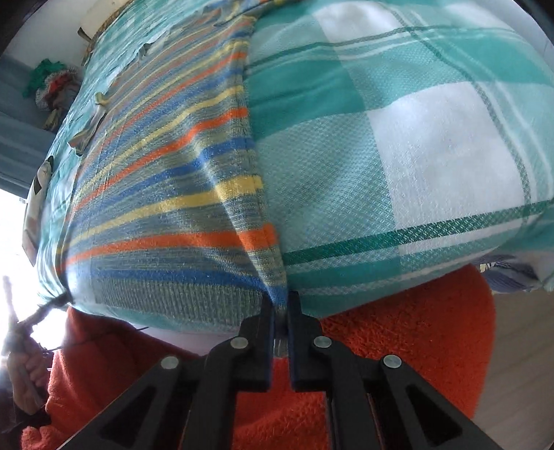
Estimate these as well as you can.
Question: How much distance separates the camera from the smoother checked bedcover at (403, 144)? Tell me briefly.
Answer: I'd say 9.9 cm.

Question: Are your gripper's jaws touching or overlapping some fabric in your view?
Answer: Yes, the dark jaws are up against the edge of the striped cloth.

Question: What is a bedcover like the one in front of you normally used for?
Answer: It is normally spread over a bed to cover and protect the mattress and bedding.

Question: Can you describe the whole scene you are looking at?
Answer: A cloth with blue, orange, yellow and grey stripes lies over a teal and white checked cover. Below them is a red, fuzzy-looking fabric, and your black gripper reaches in from the bottom. Part of a person's hand shows at the left edge.

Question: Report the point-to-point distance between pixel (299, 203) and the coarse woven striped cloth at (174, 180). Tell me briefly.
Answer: roughly 10.2 cm

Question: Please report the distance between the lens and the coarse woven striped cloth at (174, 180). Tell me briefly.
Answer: 15.8 cm.

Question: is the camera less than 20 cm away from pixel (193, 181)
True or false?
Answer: True.

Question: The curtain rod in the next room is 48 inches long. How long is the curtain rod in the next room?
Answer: The curtain rod in the next room is 48 inches long.

